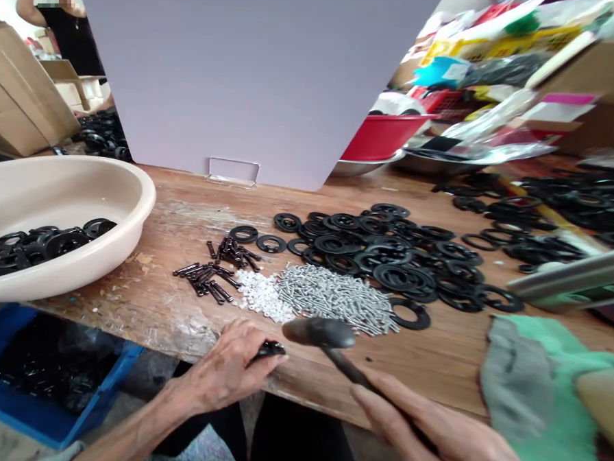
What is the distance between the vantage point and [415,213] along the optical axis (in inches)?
28.69

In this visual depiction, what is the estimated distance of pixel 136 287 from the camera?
0.875ft

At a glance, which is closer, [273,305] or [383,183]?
[273,305]

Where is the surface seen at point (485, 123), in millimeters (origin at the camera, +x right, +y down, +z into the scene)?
(531, -481, 1125)

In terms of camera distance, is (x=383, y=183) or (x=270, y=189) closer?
(x=270, y=189)

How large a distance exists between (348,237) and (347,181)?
34.0cm

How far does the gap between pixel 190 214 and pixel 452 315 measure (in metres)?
0.497

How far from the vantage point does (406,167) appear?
3.121 feet

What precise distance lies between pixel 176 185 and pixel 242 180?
0.657 feet

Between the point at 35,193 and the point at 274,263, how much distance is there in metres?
0.515

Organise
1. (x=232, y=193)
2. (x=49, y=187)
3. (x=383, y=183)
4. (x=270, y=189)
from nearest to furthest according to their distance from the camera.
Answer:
(x=49, y=187)
(x=232, y=193)
(x=270, y=189)
(x=383, y=183)

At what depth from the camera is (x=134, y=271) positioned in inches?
11.27

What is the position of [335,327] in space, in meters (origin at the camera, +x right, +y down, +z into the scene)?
(0.019, 0.099, 0.194)

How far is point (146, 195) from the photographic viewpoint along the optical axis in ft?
0.844

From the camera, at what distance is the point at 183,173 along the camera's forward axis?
59.5 cm

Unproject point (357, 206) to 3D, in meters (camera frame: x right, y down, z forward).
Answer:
(0.110, -0.080, 0.677)

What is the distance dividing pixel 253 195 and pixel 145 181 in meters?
0.327

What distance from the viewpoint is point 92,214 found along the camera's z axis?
31.5 cm

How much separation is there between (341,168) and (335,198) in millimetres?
122

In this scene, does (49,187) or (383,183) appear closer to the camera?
(49,187)

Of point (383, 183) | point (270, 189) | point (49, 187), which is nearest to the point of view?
point (49, 187)

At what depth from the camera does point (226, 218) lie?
47.4 centimetres

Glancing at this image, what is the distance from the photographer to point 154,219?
0.395m
